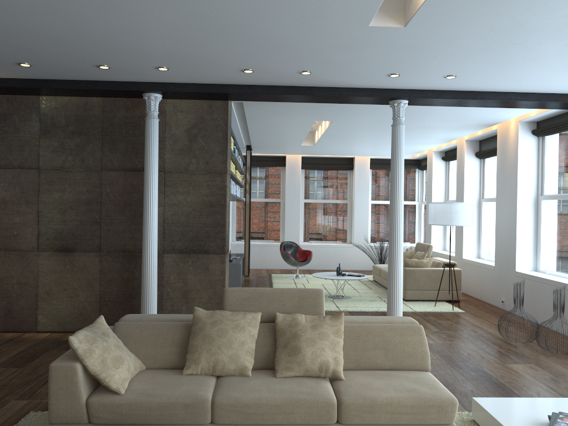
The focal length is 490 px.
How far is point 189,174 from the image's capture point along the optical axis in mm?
6081

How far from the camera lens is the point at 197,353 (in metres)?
3.46

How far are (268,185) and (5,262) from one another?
7.97 m

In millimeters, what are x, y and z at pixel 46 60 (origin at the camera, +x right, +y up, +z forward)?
(-2348, 1510, 4860)

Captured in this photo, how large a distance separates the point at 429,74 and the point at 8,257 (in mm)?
5339

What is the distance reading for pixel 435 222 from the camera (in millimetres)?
7810

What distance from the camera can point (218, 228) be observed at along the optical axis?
20.0 ft

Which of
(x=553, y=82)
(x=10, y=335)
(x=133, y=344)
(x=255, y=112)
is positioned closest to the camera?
(x=133, y=344)

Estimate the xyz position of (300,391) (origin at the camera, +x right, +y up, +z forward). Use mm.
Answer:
(106, -1154, 3183)

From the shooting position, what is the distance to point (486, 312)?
7.80 meters

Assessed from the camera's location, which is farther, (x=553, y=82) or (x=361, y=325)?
(x=553, y=82)

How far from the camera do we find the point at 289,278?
1107 cm

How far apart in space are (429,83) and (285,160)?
25.4ft

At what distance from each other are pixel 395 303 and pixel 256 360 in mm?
2757

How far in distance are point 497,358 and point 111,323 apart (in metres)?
4.48

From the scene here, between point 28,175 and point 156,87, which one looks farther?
point 28,175

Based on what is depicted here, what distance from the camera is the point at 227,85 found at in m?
5.67

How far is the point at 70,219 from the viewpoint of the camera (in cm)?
603

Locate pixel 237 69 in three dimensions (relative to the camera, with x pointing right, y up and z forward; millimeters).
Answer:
(-483, 1477, 5068)

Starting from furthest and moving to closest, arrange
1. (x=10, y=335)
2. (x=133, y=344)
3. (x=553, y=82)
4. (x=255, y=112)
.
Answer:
(x=255, y=112)
(x=10, y=335)
(x=553, y=82)
(x=133, y=344)

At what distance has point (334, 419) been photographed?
3.08 metres

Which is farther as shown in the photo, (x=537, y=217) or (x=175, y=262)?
(x=537, y=217)

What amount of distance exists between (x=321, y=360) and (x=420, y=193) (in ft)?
35.0
